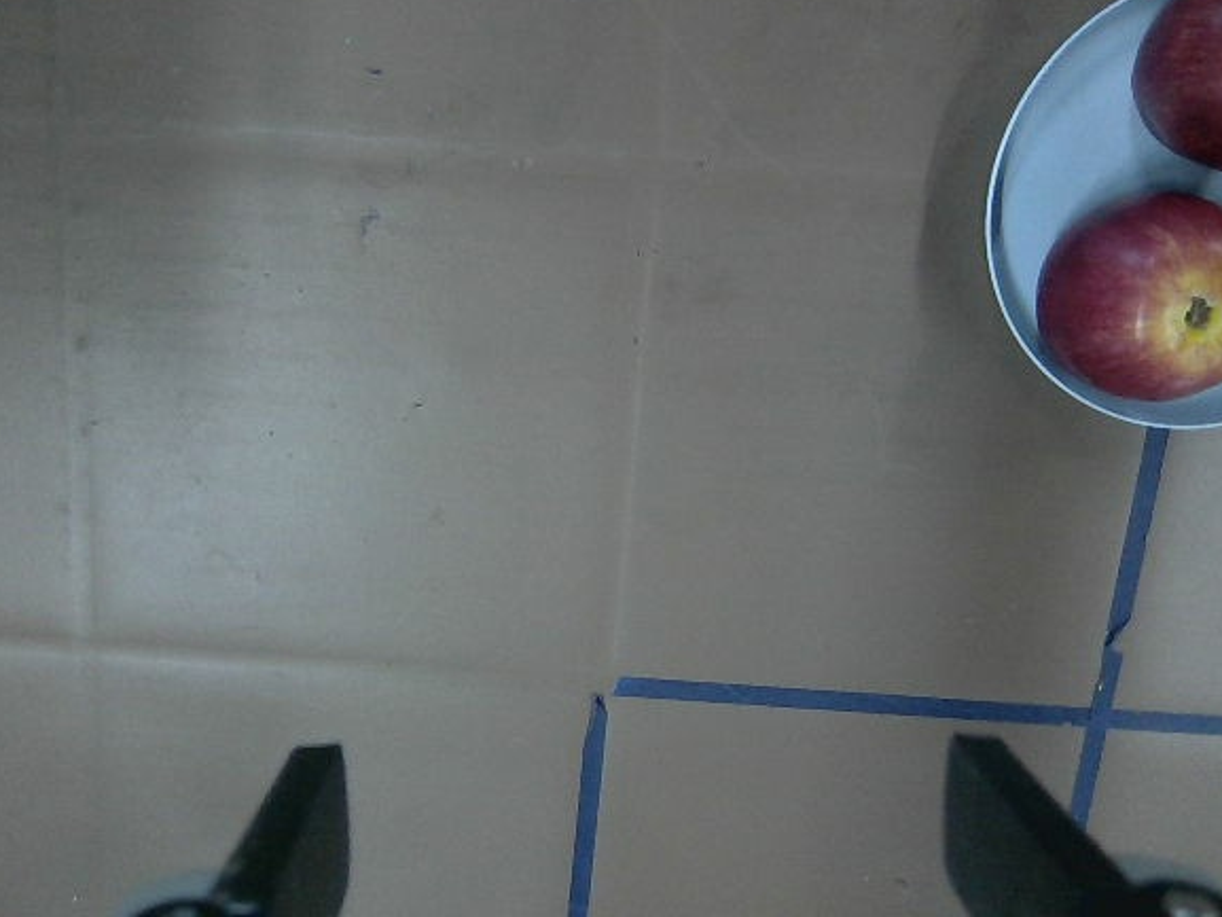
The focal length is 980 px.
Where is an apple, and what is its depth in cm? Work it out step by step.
Location: (1140, 282)
Edges: (1138, 198), (1138, 397)
Apparent size = 397 - 198 = 199 px
True size: about 7.4 cm
Distance = focal length * true size / apparent size = 980 * 7.4 / 199 = 36.4 cm
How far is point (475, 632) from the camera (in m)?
0.46
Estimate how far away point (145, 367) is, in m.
0.43
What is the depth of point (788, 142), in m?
0.41
